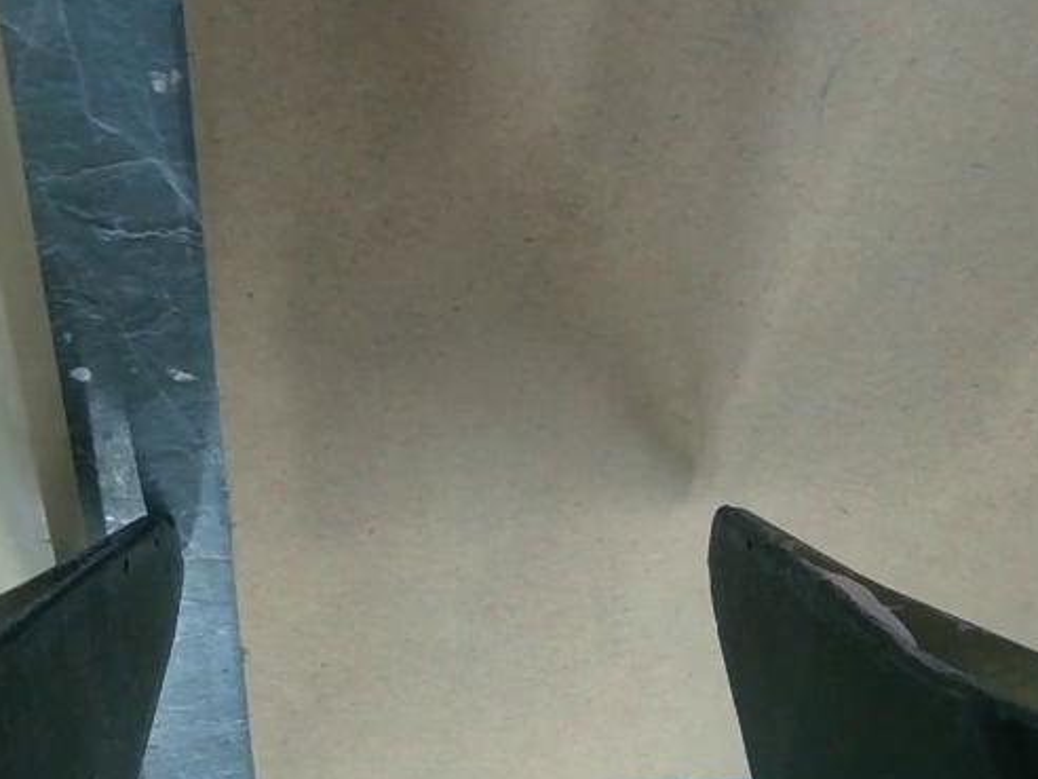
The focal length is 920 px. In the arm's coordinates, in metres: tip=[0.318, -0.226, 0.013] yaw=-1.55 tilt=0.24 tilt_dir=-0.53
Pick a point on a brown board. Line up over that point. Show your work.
Brown board: pixel (796, 214)
Spot straight below the gripper: (438, 512)
Offset right in the image ≈ 0.049 m
Offset up in the image ≈ 0.052 m
Image right, in the arm's axes = (cos(yaw), sin(yaw)) = (cos(-1.55), sin(-1.55)) = (0.021, -1.000)
Image up, in the arm's axes = (-sin(yaw), cos(yaw)) = (1.000, 0.021)
Move = offset right × image right + offset up × image up = 0.049 × (0.021, -1.000) + 0.052 × (1.000, 0.021) = (0.053, -0.048) m
Target = tip + move = (0.318, -0.226) + (0.053, -0.048) = (0.371, -0.274) m
Length of the move = √(0.053² + (-0.048)²) = 0.072 m
Lined up before the move (within 0.02 m)? 0.072 ≥ 0.02, so no
